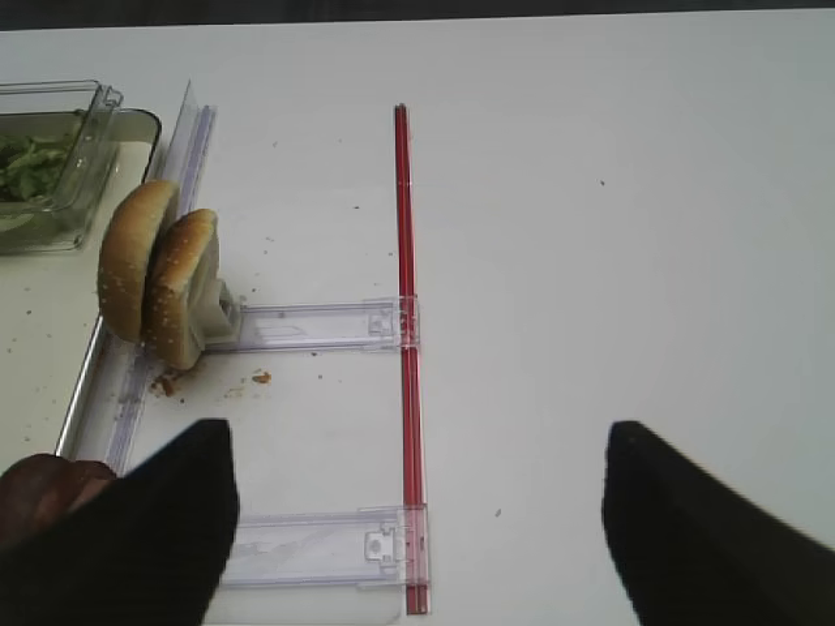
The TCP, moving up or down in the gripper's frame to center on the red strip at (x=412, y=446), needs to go 0.139m down.
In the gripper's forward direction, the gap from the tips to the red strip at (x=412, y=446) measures 0.204m.
